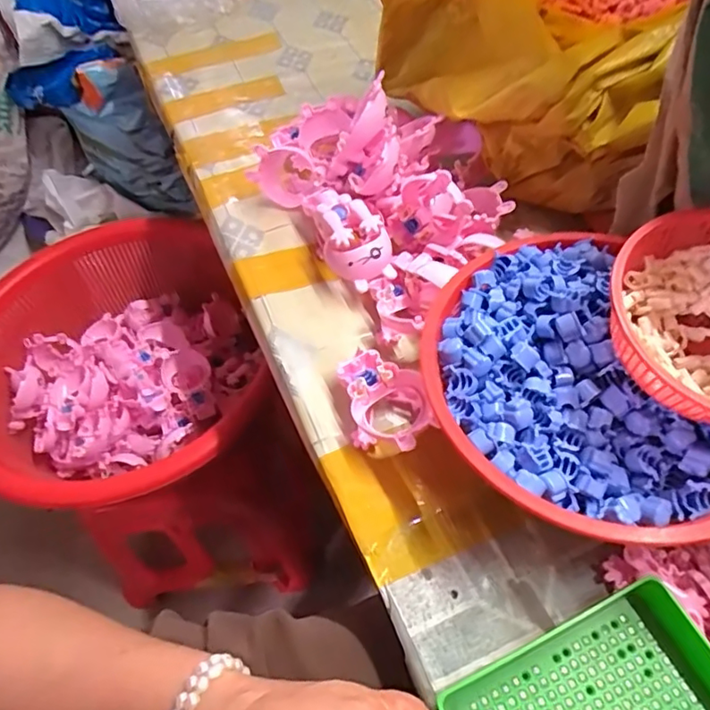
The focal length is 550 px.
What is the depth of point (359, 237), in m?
0.47
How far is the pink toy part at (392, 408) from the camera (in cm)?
41.5
